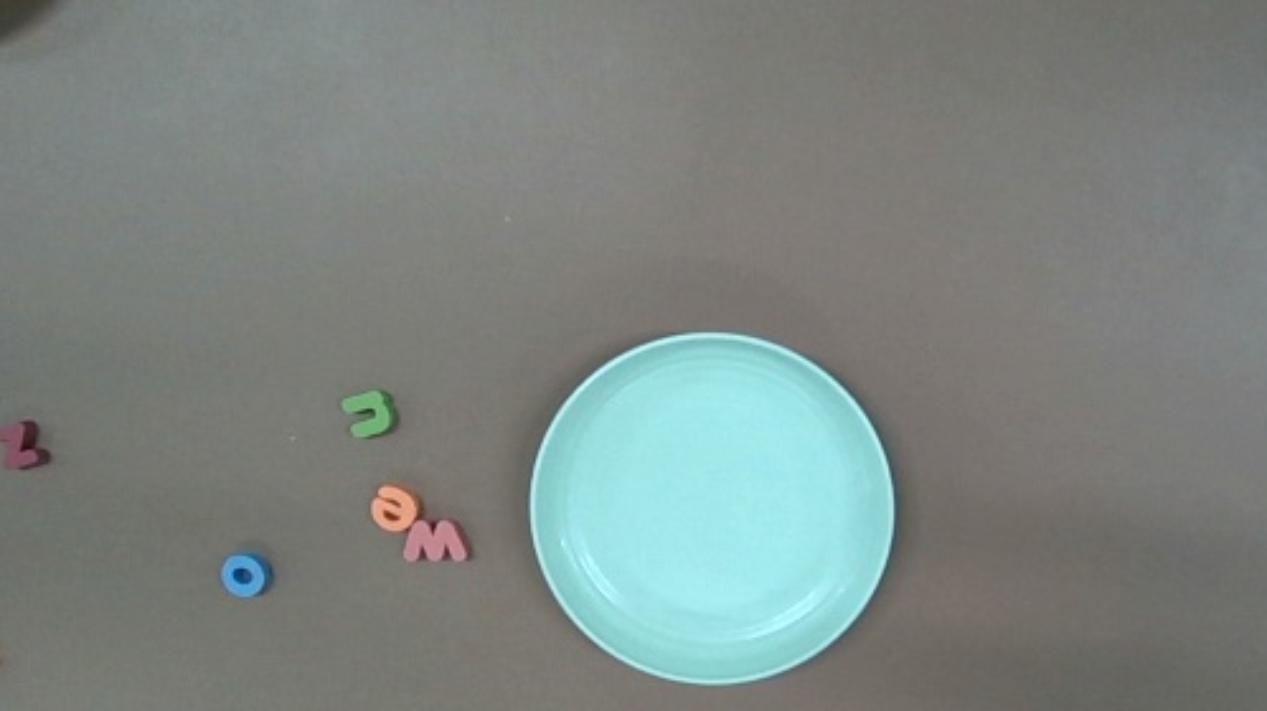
In reality, the pale green plate is 20.0 cm wide.
Along the camera's viewing axis, the pale green plate is 56.0 cm out.
